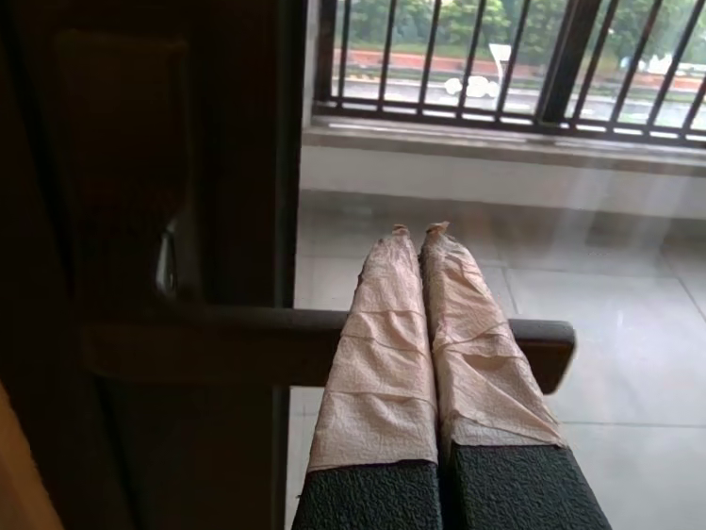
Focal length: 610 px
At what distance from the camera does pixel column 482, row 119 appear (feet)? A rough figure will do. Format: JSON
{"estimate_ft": 6}
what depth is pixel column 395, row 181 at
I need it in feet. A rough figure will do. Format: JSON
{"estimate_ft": 6}
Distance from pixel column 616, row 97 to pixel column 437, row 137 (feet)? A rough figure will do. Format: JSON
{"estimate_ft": 2}
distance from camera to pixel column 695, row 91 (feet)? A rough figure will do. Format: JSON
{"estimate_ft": 6}
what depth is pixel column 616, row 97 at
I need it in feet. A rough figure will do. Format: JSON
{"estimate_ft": 6}
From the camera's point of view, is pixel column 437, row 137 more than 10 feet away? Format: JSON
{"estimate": false}
